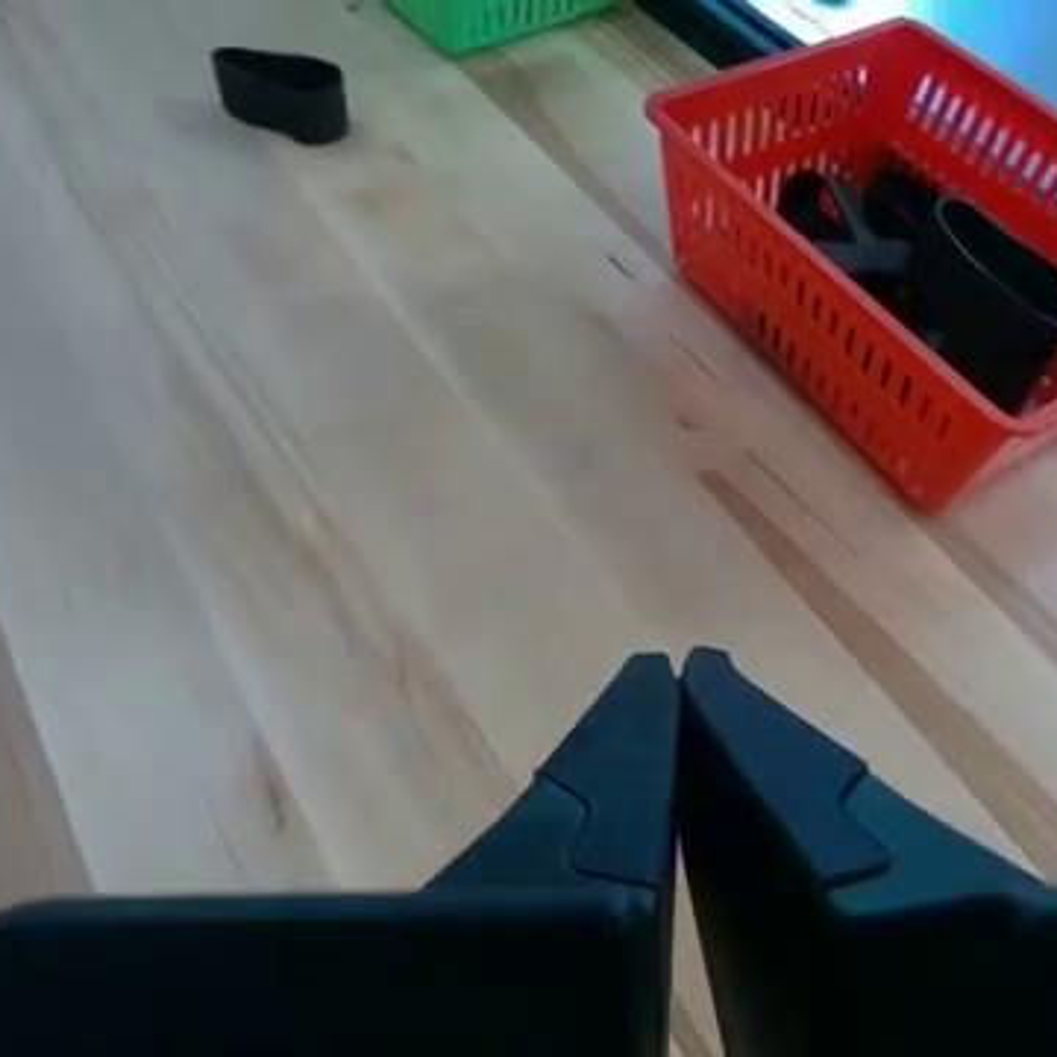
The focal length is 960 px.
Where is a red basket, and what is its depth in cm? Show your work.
Position in the image: (852, 104)
Edges: (788, 375), (1050, 109)
Size in the image = sqrt((1050 - 788)^2 + (375 - 109)^2) = 373 px
Real size: about 11.7 cm
Depth = focal length * real size / size in the image = 960 * 11.7 / 373 = 30.1 cm
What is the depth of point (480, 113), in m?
0.371
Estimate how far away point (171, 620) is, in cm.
23.8
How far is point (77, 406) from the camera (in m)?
0.276
